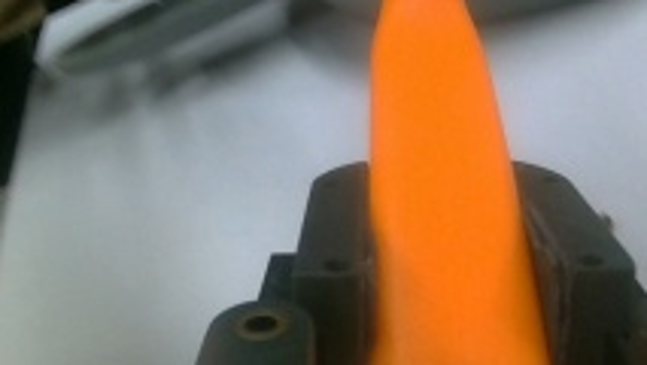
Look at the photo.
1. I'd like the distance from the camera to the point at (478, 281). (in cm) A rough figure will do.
8 centimeters
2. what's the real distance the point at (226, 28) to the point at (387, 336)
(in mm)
284 millimeters
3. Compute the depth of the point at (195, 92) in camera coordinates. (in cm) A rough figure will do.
30 centimeters
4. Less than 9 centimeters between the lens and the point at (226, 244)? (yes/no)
no
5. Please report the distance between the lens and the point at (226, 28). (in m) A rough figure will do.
0.34 meters
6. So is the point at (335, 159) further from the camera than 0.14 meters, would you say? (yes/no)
yes
